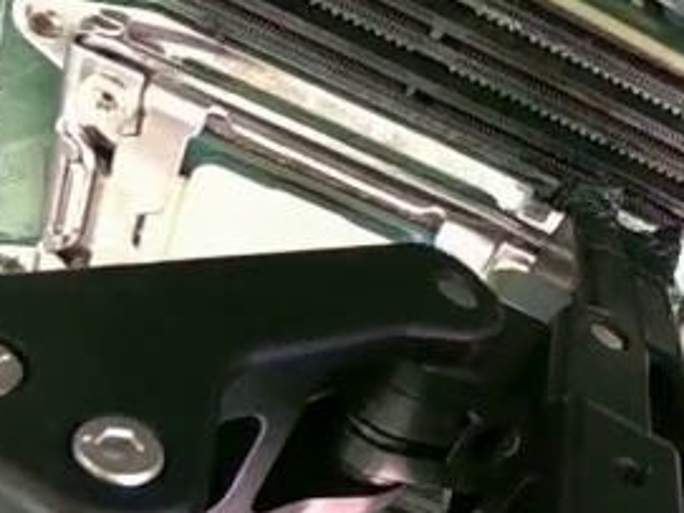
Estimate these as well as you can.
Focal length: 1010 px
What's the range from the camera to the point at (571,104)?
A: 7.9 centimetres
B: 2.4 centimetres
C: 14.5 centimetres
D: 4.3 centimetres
C
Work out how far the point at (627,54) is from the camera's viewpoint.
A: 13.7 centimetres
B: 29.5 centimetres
A
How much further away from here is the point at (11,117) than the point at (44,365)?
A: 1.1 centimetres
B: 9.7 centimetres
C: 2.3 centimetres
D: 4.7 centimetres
B
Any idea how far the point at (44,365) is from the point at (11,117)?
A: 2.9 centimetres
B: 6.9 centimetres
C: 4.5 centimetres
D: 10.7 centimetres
D
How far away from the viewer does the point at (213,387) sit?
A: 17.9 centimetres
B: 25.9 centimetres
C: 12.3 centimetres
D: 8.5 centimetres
D
